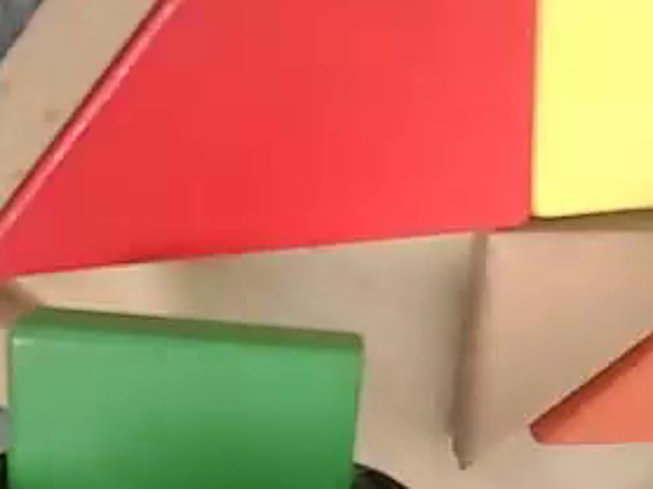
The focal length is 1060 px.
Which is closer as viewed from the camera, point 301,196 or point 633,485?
point 301,196

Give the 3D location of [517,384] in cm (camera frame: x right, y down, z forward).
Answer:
(2.6, 1.9, 14.7)

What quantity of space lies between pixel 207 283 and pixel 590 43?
0.055 meters

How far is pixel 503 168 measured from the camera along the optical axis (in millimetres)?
133

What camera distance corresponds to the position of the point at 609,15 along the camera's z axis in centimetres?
12.9

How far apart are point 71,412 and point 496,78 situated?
0.204 feet

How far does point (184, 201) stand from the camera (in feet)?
0.429

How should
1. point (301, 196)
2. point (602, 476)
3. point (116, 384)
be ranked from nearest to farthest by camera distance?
point (116, 384)
point (301, 196)
point (602, 476)

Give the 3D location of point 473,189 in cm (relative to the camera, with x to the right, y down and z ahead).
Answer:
(1.8, -0.7, 13.4)

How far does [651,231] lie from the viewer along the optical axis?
0.140 m

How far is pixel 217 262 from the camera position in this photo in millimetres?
140

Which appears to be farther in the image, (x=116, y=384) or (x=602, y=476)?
(x=602, y=476)

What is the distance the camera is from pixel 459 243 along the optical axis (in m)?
0.142

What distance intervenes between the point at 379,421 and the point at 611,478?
0.036 metres

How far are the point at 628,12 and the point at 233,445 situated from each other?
0.218 feet

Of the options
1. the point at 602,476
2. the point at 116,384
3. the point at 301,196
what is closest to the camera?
the point at 116,384

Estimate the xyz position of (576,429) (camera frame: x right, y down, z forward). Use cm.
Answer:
(3.4, 2.5, 15.1)

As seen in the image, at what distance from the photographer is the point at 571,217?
5.53 inches

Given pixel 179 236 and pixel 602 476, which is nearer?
pixel 179 236

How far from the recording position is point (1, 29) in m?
0.128

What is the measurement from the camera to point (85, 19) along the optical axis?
122mm

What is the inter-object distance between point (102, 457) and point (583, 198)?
67mm

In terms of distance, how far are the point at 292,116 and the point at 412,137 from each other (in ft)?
0.048
